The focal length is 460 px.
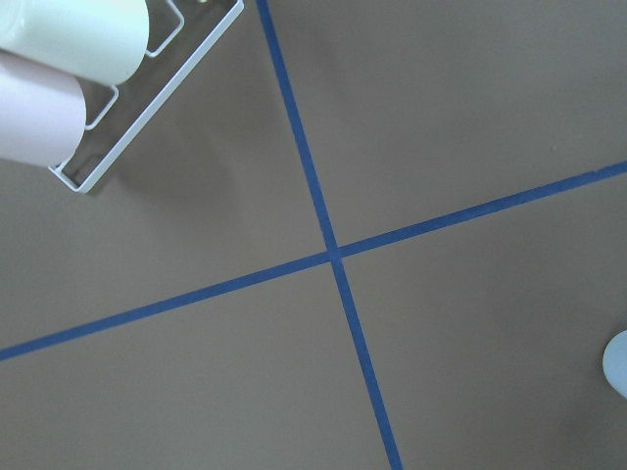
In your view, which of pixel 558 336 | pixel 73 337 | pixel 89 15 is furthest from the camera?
pixel 73 337

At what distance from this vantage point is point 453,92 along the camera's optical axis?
40.0 cm

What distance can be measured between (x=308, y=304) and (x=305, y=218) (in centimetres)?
7.5

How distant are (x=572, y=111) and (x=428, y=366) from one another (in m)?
0.25

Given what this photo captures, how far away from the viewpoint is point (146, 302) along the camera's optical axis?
413 millimetres

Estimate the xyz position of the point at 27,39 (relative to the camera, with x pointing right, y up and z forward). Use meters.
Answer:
(-0.177, 0.123, 0.281)

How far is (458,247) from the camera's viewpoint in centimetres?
39.4

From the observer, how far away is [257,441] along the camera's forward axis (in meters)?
0.40

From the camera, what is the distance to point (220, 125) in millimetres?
413

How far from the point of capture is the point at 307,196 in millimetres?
406

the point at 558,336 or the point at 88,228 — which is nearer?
the point at 558,336

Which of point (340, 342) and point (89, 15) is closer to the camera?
point (89, 15)

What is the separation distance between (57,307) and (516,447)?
425 millimetres

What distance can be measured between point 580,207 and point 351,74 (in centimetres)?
22.9

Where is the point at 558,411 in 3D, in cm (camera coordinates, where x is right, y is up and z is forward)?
(20.7, -14.7, 38.4)

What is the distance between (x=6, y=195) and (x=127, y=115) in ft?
0.46

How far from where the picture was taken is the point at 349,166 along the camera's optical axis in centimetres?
40.4

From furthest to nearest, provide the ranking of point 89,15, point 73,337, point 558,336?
point 73,337, point 558,336, point 89,15

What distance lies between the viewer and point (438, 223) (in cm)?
39.6

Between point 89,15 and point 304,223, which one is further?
point 304,223

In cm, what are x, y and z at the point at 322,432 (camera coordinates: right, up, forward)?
(0.8, -17.0, 39.8)

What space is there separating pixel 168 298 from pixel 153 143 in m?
0.14

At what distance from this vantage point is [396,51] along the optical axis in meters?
0.40
